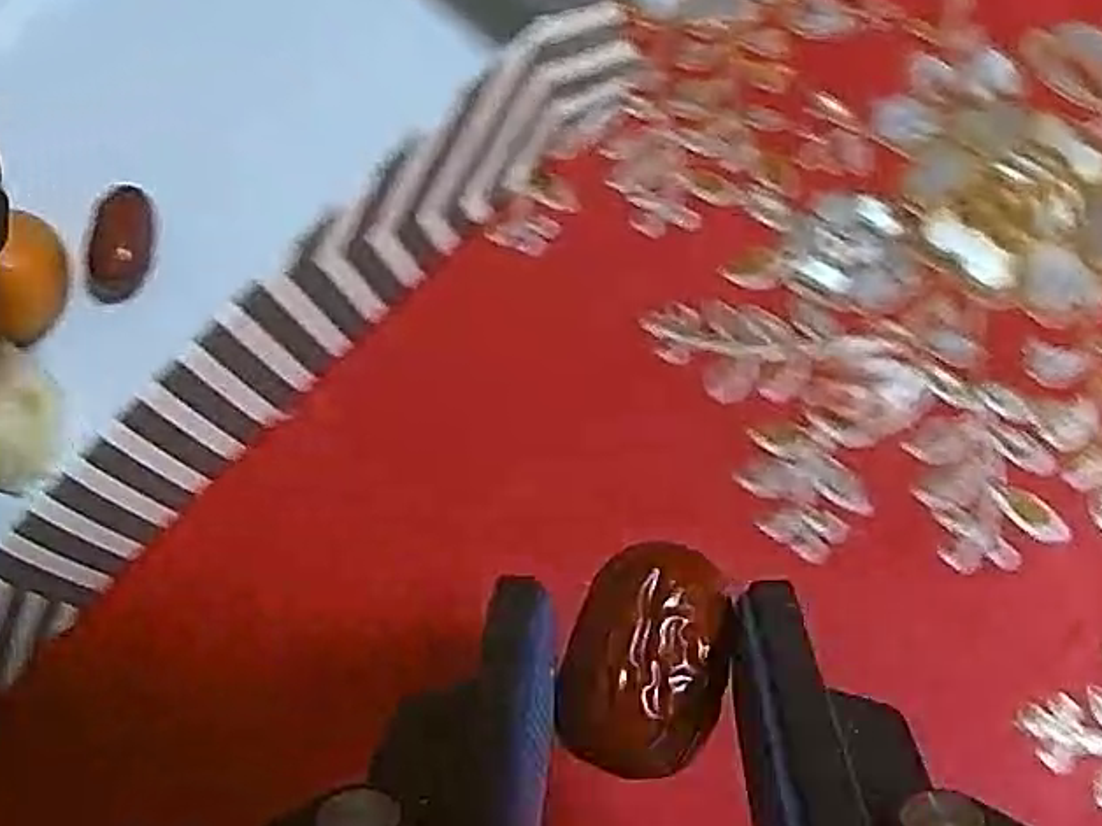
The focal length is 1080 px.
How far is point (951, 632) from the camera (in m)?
0.181
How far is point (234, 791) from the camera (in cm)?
19.3
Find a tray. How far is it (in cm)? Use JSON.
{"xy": [232, 4], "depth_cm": 29.6}
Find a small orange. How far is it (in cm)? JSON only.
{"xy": [18, 288], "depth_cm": 23.5}
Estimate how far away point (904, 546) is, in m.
0.190
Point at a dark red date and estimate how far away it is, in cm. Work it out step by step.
Pixel: (643, 669)
Edge pixels: (619, 773), (676, 545)
Size in the image = √((676 − 619)² + (773 − 545)²) = 235 px
Physical size ≈ 2.7 cm
Depth = focal length × physical size ÷ size in the image = 1080 × 2.7 ÷ 235 = 12.4 cm
